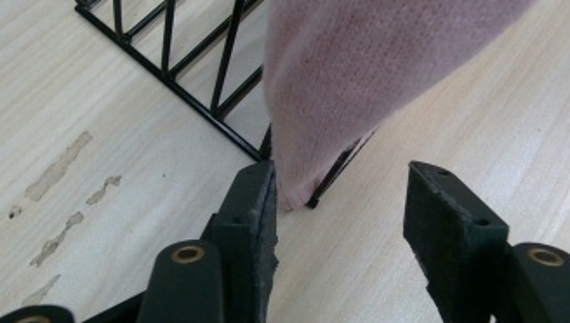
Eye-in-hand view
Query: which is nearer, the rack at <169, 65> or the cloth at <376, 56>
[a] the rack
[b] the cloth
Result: b
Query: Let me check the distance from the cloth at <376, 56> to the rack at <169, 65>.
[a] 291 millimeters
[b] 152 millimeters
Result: b
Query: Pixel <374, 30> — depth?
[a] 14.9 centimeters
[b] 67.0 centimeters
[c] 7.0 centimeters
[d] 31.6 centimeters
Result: c
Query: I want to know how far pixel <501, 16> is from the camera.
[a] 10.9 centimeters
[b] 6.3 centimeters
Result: b
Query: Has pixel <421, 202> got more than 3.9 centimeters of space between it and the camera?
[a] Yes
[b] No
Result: a
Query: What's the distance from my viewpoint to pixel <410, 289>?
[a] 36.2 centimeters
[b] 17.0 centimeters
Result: b
